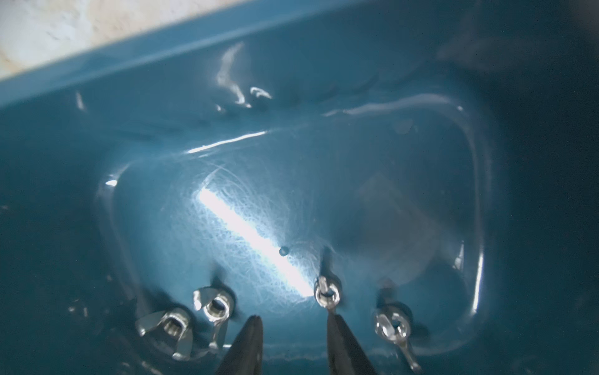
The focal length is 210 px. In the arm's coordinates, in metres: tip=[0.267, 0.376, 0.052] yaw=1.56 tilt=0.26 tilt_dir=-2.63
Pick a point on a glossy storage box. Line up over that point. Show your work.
Glossy storage box: at (273, 143)
Where the gripper would land: (311, 270)
Gap right in the image ≈ -0.023 m
Gap up in the image ≈ 0.070 m
Image right, in the arm's axes = (cos(yaw), sin(yaw)) = (cos(1.56), sin(1.56)) = (0.011, 1.000)
Image up, in the arm's axes = (-sin(yaw), cos(yaw)) = (-1.000, 0.011)
Move = gap right × image right + gap up × image up = -0.023 × (0.011, 1.000) + 0.070 × (-1.000, 0.011) = (-0.070, -0.022) m
New position = tip + move = (0.267, 0.376) + (-0.070, -0.022) = (0.197, 0.354) m
Length of the move = √((-0.070)² + (-0.022)²) = 0.073 m
Lined up already (within 0.02 m)? 0.073 ≥ 0.02, so no
